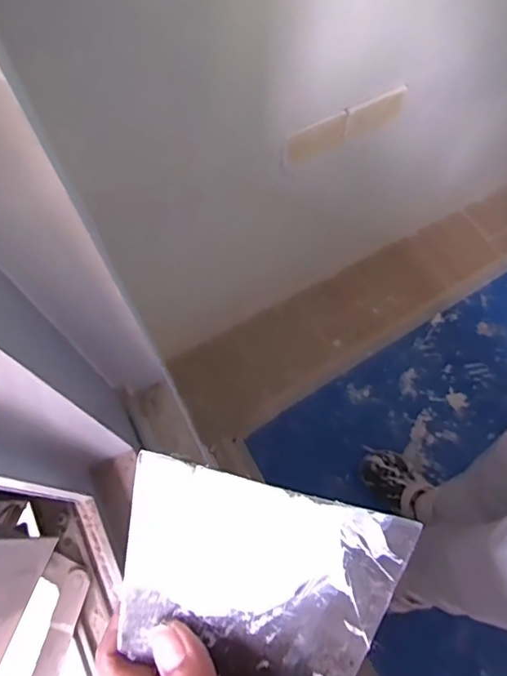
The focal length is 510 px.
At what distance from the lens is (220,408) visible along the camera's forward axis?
135.1 cm

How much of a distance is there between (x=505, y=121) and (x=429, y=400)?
99.2 centimetres

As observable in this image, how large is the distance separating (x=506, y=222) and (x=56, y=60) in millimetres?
1351

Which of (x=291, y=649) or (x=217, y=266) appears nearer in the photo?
(x=291, y=649)

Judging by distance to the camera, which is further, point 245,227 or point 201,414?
point 245,227

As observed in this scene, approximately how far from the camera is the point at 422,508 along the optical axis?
1.171 metres

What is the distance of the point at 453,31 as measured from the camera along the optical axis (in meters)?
1.480

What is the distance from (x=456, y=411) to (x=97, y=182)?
1.110m

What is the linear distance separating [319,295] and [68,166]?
2.454 ft

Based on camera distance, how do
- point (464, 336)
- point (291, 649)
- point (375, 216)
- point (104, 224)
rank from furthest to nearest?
point (375, 216)
point (464, 336)
point (104, 224)
point (291, 649)

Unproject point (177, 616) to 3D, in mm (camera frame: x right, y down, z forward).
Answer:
(-36, 130, 256)

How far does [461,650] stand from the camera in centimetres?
119.8

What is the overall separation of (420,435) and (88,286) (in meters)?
1.211

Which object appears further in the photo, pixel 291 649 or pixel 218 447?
pixel 218 447

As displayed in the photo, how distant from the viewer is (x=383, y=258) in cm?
152.6

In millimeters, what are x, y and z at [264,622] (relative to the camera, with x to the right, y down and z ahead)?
(5, 136, 264)

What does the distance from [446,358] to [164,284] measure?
2.603 feet

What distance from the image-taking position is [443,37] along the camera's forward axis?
1.495 m

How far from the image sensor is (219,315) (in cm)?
149.6

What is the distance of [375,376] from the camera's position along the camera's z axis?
1371 millimetres

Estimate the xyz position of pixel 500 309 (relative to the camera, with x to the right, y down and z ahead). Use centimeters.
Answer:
(70.2, -8.8, 144.5)

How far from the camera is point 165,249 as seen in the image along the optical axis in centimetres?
140.4

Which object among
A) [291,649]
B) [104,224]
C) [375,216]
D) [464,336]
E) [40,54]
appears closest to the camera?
[291,649]
